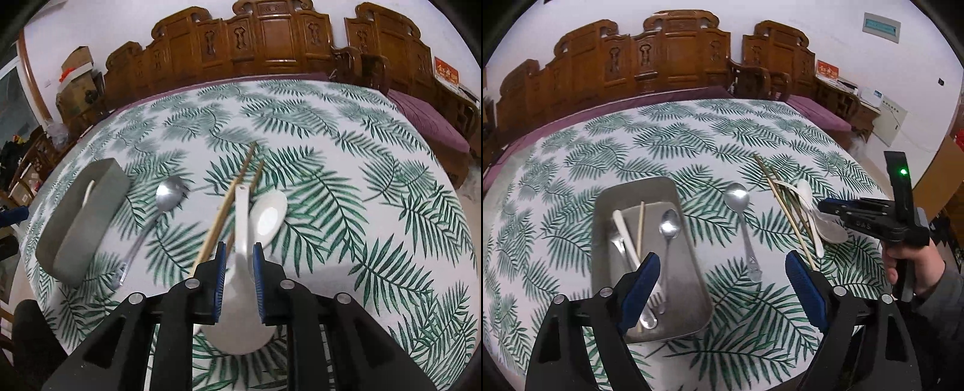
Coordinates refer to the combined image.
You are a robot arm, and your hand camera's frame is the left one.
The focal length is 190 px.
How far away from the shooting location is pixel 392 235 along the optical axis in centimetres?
14.3

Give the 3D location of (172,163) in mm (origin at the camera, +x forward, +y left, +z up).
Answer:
(288, 111, 66)

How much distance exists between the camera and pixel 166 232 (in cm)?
20.0

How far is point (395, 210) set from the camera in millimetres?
159

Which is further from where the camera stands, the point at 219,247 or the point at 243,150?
the point at 243,150

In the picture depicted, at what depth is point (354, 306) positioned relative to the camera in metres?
0.059

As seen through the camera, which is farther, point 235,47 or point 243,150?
point 235,47

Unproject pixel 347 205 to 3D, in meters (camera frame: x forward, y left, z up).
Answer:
(0.178, -0.118, -0.003)

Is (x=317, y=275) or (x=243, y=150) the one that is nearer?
(x=317, y=275)

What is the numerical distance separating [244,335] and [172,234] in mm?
135

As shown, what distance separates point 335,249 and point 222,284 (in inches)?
4.64

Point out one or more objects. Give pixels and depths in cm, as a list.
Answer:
- white ceramic spoon (242, 222): 16.5 cm

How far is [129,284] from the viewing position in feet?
0.535

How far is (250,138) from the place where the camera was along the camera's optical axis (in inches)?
11.38

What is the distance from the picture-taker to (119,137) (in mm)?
453

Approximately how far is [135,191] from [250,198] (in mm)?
186

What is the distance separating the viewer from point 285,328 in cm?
11.9

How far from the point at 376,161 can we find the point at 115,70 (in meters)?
2.136
